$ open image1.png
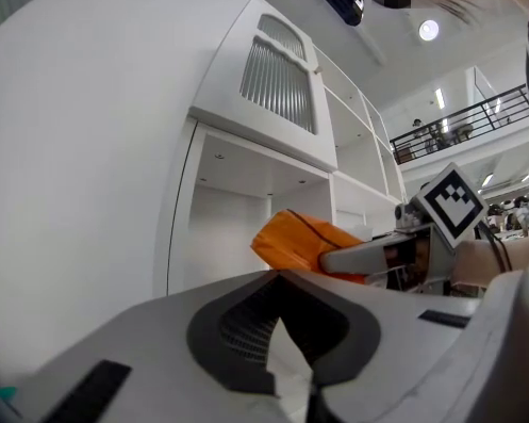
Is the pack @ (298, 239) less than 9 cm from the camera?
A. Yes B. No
B.

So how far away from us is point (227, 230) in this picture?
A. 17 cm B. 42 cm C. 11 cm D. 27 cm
B.

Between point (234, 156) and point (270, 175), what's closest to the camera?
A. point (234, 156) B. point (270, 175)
A.

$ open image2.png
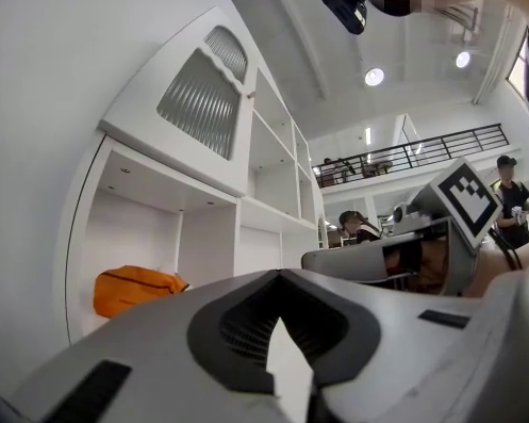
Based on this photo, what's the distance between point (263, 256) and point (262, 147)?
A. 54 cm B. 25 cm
A.

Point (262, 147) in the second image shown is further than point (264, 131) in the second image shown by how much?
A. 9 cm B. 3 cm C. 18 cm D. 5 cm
A.

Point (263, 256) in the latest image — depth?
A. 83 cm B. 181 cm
A.

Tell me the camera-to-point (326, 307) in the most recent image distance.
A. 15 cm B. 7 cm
B.

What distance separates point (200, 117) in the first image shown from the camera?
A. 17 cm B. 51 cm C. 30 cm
A.

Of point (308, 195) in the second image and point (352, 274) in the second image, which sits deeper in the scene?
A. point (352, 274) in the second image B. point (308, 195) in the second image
B.

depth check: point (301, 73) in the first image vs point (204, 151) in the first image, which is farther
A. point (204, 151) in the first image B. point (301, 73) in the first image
B.

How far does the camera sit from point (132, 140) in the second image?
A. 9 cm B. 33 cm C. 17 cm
C.

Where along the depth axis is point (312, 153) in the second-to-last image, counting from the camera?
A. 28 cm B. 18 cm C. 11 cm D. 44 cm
A.

